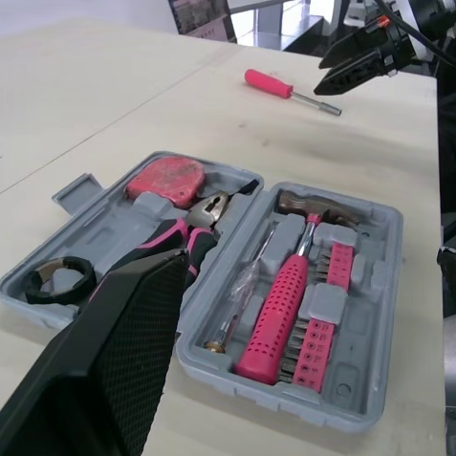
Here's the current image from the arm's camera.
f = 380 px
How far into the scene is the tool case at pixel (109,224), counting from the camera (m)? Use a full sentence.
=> Along the camera's viewing axis, the tool case at pixel (109,224) is 0.303 m out.
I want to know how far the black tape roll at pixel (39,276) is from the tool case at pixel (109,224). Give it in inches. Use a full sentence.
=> The black tape roll at pixel (39,276) and the tool case at pixel (109,224) sit about 2.6 in from each other.
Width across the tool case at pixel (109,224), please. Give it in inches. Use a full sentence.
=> Measured across, the tool case at pixel (109,224) comes to 5.3 in.
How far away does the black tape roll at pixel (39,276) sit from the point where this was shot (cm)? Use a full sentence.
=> The camera sees the black tape roll at pixel (39,276) at a depth of 25.3 cm.
